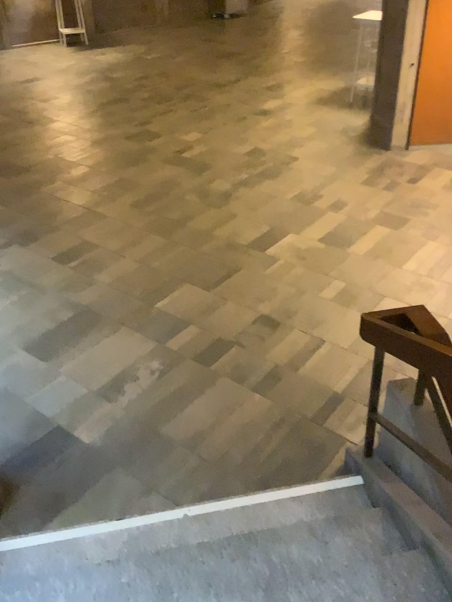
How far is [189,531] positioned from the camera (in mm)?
2830

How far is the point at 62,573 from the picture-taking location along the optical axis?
256 centimetres

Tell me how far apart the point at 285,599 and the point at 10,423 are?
2.05 m

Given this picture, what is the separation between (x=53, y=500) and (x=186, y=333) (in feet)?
5.04

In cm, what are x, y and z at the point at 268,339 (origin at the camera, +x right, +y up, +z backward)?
(30, -27, -424)

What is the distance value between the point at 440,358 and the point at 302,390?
1.79m

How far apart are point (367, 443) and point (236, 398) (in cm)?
99

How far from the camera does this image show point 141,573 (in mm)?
2512

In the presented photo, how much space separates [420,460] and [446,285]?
7.37ft

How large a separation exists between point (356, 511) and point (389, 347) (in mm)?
836

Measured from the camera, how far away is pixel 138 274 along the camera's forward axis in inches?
197

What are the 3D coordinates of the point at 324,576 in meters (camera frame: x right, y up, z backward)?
(0.38, -1.06, -2.35)

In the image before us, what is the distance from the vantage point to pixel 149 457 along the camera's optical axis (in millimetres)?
3371

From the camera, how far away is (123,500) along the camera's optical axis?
10.2 ft

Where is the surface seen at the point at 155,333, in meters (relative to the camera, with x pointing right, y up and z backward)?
(-0.51, -0.23, -4.33)

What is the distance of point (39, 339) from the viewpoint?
4.30 m

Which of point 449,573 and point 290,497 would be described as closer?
point 449,573

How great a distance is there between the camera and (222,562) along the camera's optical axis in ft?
8.32

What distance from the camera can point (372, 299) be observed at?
4586 millimetres
